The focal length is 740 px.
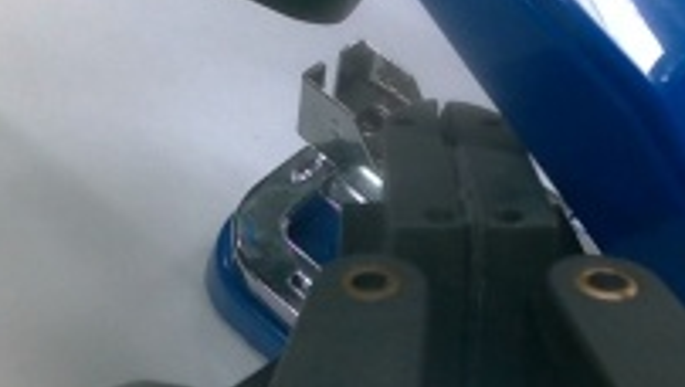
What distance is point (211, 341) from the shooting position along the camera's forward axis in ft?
0.441

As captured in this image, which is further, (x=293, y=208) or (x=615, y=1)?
(x=293, y=208)

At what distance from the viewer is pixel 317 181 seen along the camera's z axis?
134 millimetres

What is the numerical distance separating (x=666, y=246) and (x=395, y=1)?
0.138 metres

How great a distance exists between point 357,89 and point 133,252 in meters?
0.059

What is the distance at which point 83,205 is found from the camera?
15.1 centimetres

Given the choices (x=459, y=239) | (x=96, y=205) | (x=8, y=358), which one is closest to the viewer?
(x=459, y=239)

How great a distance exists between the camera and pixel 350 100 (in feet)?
0.368

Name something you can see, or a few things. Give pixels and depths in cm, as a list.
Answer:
- lid [605, 52]: 6.9 cm

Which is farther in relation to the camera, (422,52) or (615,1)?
(422,52)

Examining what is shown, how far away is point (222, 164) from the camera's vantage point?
0.159 metres

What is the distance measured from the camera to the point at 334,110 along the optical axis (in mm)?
113

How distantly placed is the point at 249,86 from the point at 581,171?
0.364ft

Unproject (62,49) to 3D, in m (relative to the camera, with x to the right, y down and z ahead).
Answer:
(-0.068, -0.035, 0.179)

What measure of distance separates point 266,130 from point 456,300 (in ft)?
0.340

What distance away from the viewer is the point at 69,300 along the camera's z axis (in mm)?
138

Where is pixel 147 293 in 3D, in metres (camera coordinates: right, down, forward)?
(-0.035, 0.018, 0.139)

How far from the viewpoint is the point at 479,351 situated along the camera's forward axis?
0.071 metres
